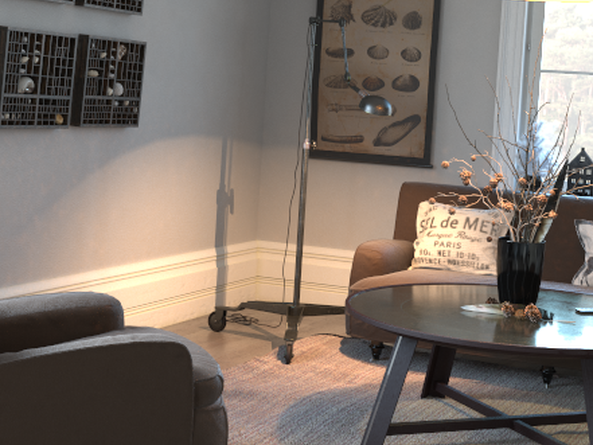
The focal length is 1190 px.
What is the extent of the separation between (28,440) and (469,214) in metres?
3.11

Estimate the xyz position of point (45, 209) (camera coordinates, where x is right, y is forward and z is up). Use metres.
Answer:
(-1.10, 5.35, 0.06)

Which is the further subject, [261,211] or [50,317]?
[261,211]

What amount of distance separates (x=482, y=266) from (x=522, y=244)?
1.42 meters

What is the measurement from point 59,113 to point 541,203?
2.19 meters

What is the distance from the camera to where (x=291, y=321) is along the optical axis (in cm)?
576

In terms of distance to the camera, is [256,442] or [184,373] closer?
[184,373]

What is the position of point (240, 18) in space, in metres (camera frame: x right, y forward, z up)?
(-0.32, 6.75, 1.16)

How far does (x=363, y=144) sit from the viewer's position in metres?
6.85

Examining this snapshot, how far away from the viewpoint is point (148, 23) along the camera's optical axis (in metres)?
5.93

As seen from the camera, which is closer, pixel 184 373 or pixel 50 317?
pixel 184 373

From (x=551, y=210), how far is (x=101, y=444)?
1883 mm

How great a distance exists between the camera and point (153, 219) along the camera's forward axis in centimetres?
617

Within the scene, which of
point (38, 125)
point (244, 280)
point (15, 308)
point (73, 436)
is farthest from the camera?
point (244, 280)

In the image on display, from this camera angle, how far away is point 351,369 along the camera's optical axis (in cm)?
543

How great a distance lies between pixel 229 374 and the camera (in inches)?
203

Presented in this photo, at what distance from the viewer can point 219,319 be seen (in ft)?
20.3

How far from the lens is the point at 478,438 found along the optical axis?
4444 mm

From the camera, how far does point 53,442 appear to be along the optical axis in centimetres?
324

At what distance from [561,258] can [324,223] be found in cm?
170

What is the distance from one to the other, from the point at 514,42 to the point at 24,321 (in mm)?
3560

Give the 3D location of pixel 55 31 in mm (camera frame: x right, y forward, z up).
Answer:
(-1045, 5278, 836)

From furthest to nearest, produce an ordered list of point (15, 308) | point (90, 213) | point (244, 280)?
1. point (244, 280)
2. point (90, 213)
3. point (15, 308)
